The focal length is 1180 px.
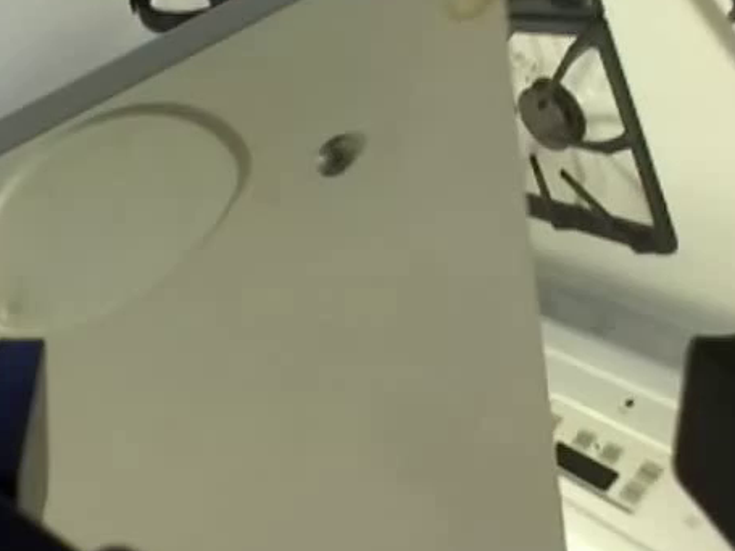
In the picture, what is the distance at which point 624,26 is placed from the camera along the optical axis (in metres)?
1.001

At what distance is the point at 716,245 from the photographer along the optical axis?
107.3 cm

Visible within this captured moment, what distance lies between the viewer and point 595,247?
4.014ft

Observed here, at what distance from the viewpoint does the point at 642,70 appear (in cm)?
101.6

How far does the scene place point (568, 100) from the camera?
3.626ft

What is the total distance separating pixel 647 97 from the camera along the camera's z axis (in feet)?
3.386

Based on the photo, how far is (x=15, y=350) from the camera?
14.7cm

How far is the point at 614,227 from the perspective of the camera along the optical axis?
1.171 meters

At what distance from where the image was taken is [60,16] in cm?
137.0
